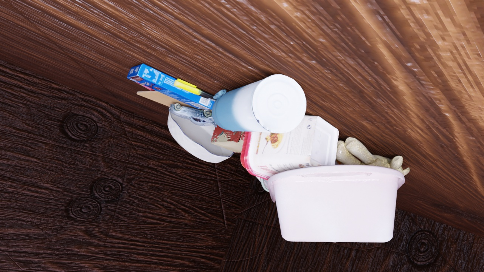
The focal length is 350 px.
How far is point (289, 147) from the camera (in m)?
0.503
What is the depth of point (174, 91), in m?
0.647
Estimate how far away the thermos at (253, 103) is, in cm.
47.2
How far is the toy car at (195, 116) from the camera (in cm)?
80.8
